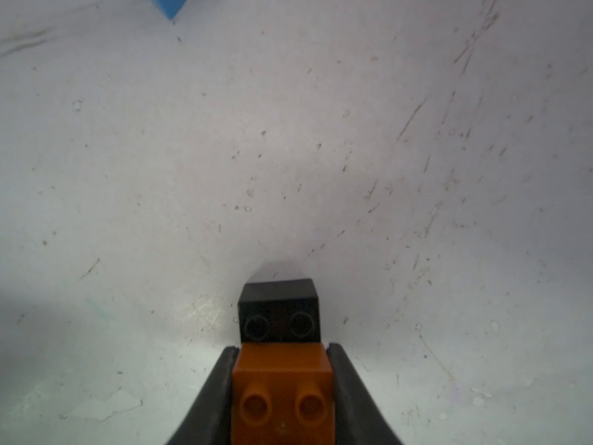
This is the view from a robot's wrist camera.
The depth of pixel (197,180) is one hundred five millimetres.
The distance from the camera to pixel (531,75) comes out to one hundred twelve millimetres.
Taking depth into account, pixel (197,180) and pixel (531,75) are one hundred forty-eight millimetres apart.
In camera coordinates, pixel (286,136) has a depth of one hundred six millimetres.
The segment joining pixel (286,136) and pixel (438,261) has a length of eighty-seven millimetres.
